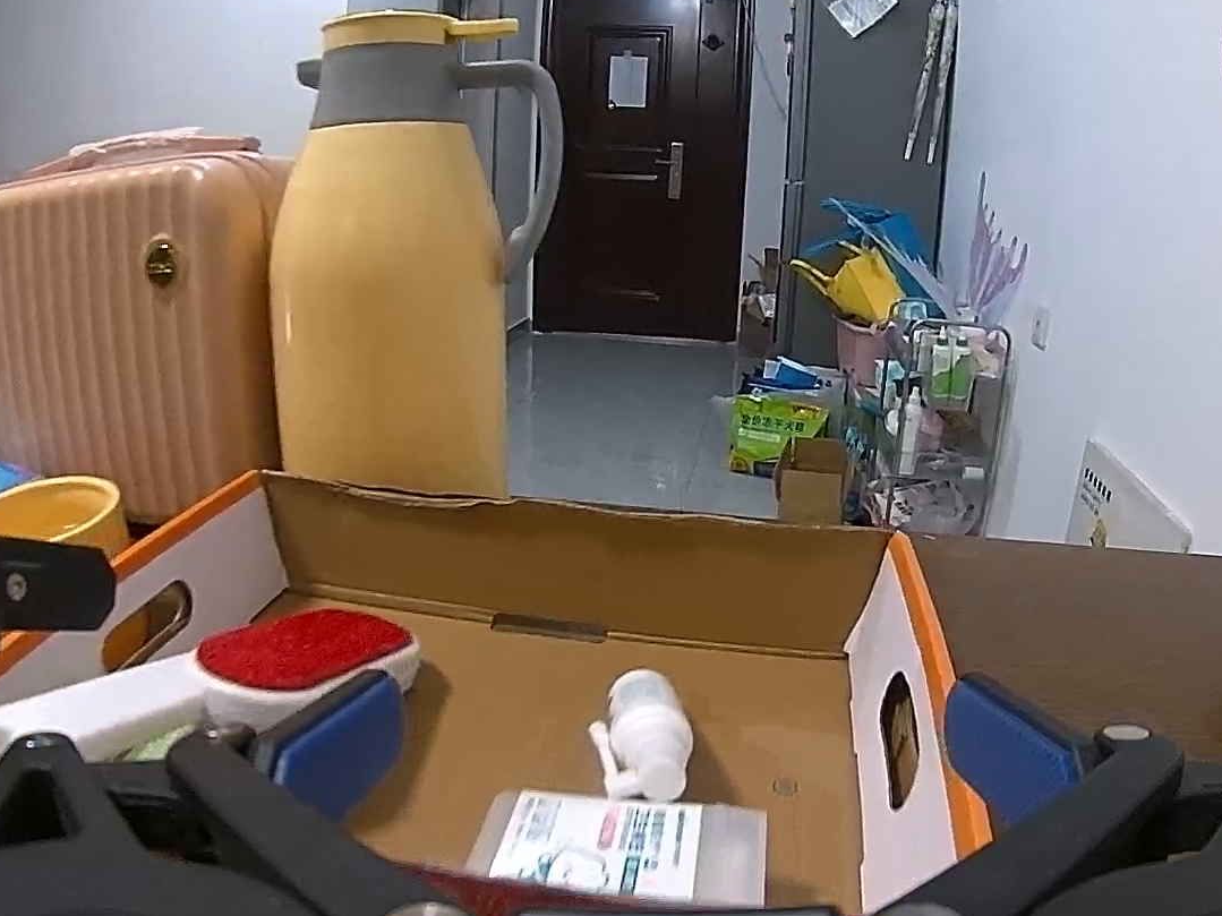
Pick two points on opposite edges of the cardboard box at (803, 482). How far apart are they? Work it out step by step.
Actual span ≈ 18.8 cm
Edges: (776, 482), (849, 482)
Span in the image = 849 - 776 = 73 px
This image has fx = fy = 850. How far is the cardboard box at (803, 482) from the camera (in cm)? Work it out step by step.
Depth = focal length × actual span / span in the image = 850 × 18.8 / 73 = 218.9 cm
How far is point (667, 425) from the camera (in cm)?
339.4
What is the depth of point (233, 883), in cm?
5.5
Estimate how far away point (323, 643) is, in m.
0.300
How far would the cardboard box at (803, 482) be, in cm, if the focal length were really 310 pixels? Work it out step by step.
Depth = focal length × actual span / span in the image = 310 × 18.8 / 73 = 79.8 cm
